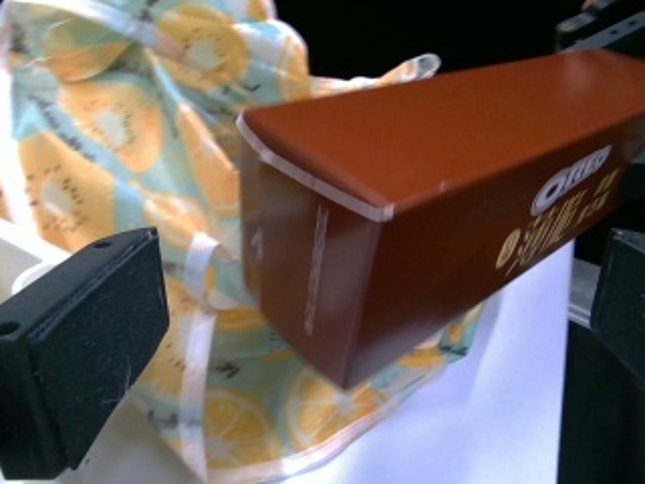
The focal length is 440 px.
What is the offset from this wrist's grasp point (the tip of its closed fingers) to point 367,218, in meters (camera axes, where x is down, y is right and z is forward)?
(-0.006, -0.009, -0.028)

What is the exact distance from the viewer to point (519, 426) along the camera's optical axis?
19.7 centimetres

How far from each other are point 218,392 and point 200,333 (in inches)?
1.75

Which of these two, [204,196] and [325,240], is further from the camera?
[204,196]

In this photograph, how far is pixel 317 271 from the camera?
0.10 m

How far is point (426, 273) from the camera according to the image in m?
0.10

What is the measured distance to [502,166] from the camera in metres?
0.10

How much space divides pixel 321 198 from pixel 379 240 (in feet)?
0.05

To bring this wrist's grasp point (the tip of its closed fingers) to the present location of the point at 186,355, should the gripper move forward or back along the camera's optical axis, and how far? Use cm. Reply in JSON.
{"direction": "forward", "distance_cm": 3.1}

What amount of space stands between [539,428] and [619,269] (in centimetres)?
15.1

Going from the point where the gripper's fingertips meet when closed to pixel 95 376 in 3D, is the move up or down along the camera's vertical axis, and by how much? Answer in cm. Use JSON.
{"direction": "down", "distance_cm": 2.0}

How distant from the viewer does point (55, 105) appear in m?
0.17

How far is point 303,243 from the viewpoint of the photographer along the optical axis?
0.10 m

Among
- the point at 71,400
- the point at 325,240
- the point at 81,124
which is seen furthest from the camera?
the point at 81,124

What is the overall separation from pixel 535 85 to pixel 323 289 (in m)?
0.11

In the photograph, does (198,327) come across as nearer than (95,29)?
Yes

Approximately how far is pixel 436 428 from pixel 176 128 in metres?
0.17

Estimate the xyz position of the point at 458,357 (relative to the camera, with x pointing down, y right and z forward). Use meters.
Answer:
(0.055, 0.065, 0.203)

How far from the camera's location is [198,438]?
0.14 metres

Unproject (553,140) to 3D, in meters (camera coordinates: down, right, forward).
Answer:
(-0.027, 0.061, 0.111)

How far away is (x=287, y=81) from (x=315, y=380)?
0.475ft

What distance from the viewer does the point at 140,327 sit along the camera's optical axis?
0.287 feet

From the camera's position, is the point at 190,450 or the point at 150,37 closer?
the point at 190,450

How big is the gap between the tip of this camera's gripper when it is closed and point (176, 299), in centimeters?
7.4

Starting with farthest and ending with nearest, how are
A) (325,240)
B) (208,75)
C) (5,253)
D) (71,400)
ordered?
(208,75) > (5,253) > (325,240) > (71,400)

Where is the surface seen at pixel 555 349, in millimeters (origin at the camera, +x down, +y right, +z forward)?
(60, 130, 235)

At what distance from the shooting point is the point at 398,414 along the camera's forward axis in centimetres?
19.4
